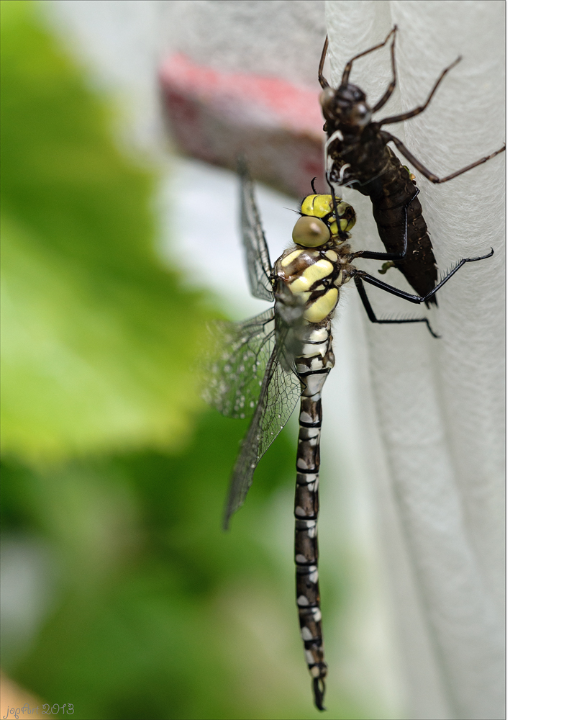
Range to the dragonfly at (291, 373)? Tell me briefly.
The estimated depth of the dragonfly at (291, 373) from the camera is 12.8 cm.

What would the dragonfly at (291, 373) measure tip to tip? Tell me briefly.
The length of the dragonfly at (291, 373) is about 7.0 cm.

